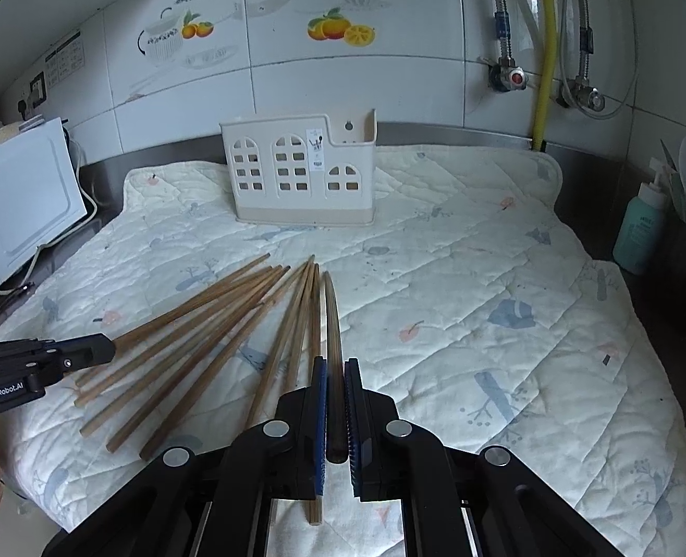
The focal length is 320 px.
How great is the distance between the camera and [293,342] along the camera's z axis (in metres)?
0.234

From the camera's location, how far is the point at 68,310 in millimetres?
275

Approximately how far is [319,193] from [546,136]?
370 millimetres

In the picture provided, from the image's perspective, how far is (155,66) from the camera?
0.417 metres

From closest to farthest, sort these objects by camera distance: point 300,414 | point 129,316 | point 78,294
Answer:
1. point 300,414
2. point 129,316
3. point 78,294

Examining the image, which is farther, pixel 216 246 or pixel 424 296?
pixel 216 246

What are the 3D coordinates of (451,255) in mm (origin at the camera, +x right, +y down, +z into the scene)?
(118, -25, 334)

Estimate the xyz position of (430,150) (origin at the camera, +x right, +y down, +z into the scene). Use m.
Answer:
(0.128, -0.185, 0.428)

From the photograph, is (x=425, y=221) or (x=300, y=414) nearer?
(x=300, y=414)

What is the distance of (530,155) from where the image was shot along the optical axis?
39.5cm

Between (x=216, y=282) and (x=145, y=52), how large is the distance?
1.628ft

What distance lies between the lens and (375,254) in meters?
0.340

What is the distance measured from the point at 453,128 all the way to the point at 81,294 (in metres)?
0.559

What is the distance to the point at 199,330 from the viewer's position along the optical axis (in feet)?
0.827

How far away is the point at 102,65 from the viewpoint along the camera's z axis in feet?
1.342

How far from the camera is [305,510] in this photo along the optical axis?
135 millimetres

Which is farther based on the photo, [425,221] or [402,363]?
[425,221]

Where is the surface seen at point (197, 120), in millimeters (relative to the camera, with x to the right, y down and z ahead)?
(-256, -285, 481)

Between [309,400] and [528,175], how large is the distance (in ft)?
1.570

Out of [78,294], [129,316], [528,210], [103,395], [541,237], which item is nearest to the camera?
[103,395]

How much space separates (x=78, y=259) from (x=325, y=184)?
1.322ft

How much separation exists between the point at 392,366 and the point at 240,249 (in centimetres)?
23.3

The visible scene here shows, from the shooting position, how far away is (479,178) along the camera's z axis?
0.434m
